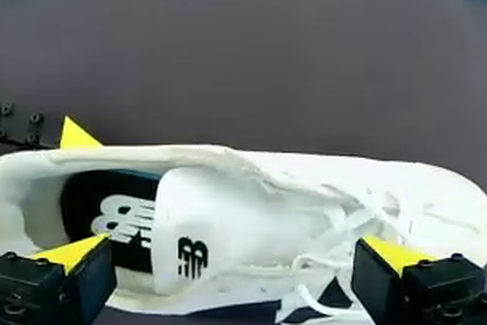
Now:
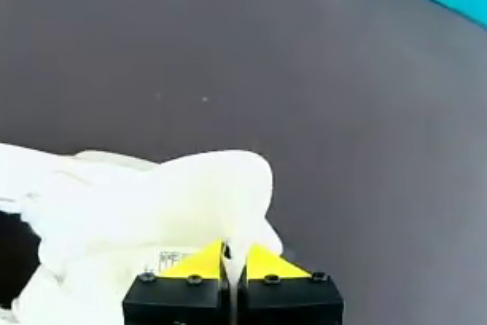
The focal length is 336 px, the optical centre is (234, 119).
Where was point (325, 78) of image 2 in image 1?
[480, 90]
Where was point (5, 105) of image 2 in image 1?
[252, 132]
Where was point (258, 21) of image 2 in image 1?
[430, 50]
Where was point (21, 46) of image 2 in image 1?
[255, 81]
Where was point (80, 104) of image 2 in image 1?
[321, 125]
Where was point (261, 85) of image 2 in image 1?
[443, 99]
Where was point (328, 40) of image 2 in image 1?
[476, 60]
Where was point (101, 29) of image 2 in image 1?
[322, 64]
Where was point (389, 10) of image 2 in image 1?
out of view
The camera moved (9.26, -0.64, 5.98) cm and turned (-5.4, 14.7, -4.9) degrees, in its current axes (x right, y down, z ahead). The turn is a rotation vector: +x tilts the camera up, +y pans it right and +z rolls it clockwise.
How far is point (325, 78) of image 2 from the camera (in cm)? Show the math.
Match in image 1: (480, 90)
Lens distortion: too large to triangulate
Depth ≈ 23.2 cm
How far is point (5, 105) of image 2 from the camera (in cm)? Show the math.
Match in image 1: (252, 132)
Lens distortion: too large to triangulate
Depth ≈ 17.0 cm
